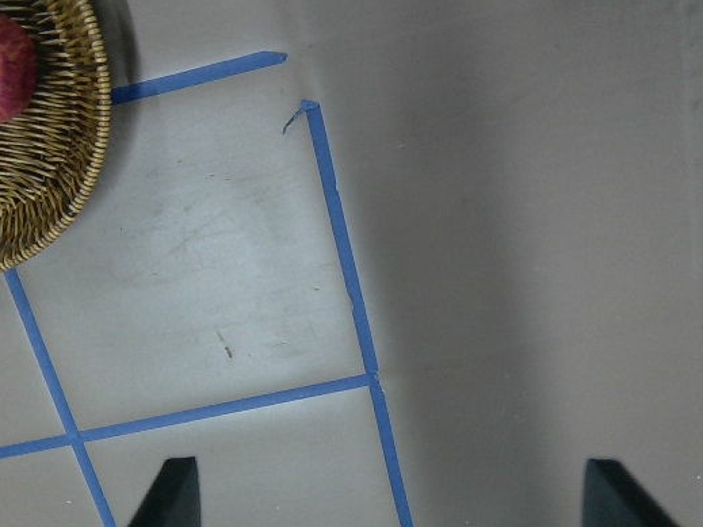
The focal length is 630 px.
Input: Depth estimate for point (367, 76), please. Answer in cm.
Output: 40.2 cm.
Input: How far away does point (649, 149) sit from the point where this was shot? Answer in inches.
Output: 16.5 in.
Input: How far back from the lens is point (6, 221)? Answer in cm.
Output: 41.3 cm.
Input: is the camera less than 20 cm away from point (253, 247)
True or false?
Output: False.
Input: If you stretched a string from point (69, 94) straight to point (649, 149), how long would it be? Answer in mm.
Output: 377 mm.
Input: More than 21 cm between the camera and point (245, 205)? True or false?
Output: True.
